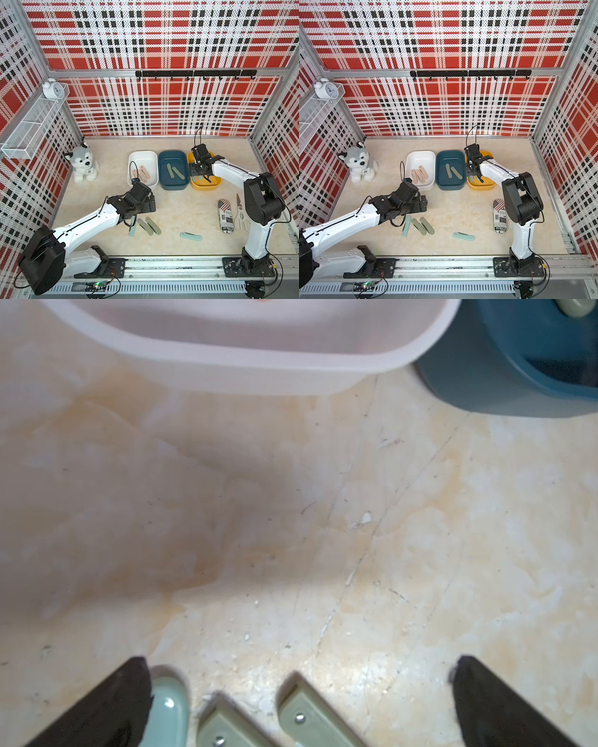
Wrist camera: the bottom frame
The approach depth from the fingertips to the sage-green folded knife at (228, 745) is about 23 millimeters.
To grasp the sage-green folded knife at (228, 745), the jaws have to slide left.
